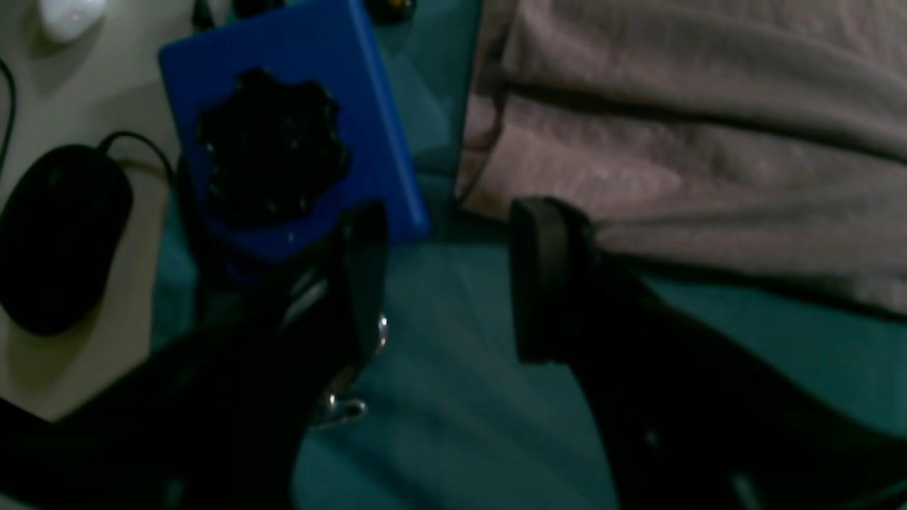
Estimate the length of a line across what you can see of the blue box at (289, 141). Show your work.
True size ≈ 10.0 cm
Endpoints: (189, 171), (395, 110)
Size in the image = √((395 - 189)² + (171 - 110)²) = 215 px
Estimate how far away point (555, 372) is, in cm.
19.4
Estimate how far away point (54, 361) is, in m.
0.22
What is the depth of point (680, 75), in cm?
20.0
